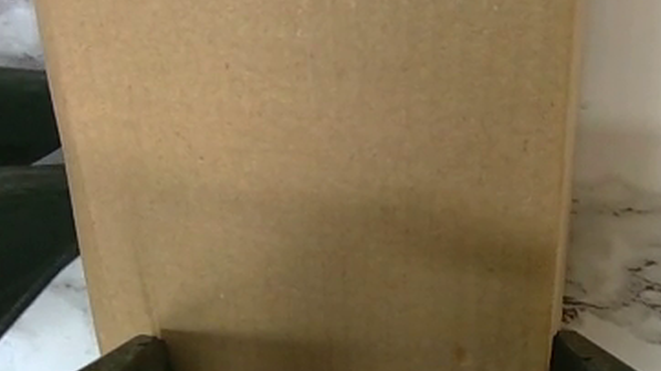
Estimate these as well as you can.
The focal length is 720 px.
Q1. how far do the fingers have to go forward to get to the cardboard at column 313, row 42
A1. 16 mm

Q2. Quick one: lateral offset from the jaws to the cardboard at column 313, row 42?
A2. 5 mm left

